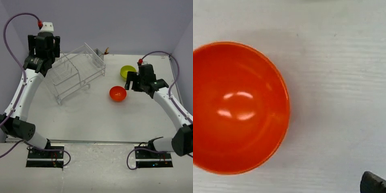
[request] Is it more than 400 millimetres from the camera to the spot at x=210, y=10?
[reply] no
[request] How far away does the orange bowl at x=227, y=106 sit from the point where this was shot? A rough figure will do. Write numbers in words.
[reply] three hundred four millimetres
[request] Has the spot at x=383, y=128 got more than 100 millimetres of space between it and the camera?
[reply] yes
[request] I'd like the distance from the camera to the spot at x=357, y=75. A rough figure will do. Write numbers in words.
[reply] three hundred six millimetres
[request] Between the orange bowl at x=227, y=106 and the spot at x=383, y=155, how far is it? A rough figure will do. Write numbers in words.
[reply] one hundred fifty-five millimetres
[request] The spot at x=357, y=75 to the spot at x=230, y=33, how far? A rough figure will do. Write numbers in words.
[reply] one hundred thirty-two millimetres
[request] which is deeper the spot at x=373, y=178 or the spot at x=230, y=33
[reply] the spot at x=230, y=33
